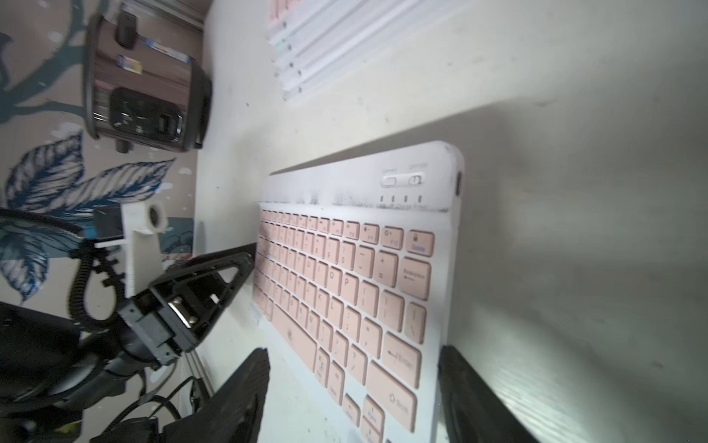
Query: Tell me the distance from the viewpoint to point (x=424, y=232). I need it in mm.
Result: Roughly 104mm from the viewpoint.
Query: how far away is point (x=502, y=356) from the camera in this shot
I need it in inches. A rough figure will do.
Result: Around 4in.
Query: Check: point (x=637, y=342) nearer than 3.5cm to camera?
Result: no
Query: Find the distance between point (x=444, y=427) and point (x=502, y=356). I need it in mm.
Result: roughly 41mm
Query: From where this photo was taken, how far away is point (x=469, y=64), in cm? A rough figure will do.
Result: 12cm from the camera.
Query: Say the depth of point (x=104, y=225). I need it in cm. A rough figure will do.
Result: I'd say 23cm.
